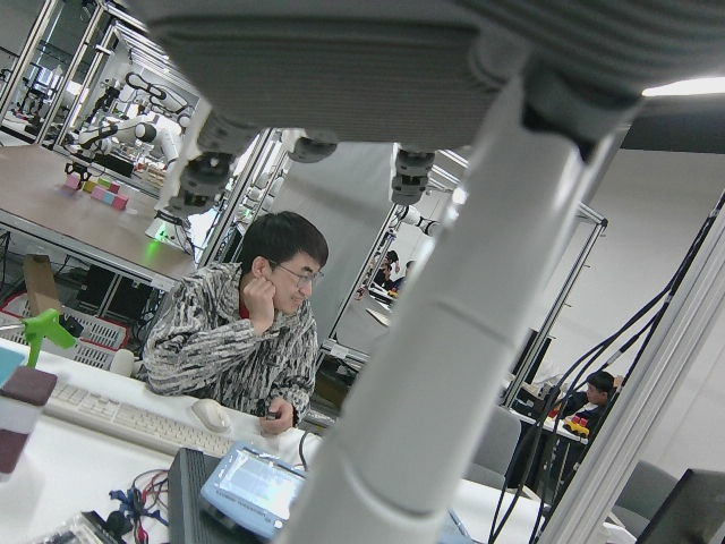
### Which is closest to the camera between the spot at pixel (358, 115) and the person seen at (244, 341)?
Looks like the spot at pixel (358, 115).

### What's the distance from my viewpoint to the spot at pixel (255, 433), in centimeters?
Maybe 119.2 cm.

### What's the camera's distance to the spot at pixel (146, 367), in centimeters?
Estimated at 122.8 cm.

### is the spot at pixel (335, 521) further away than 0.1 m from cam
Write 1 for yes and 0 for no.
0

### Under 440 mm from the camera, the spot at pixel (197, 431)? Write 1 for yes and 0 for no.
0

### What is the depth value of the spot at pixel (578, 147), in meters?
Maybe 0.074 m.

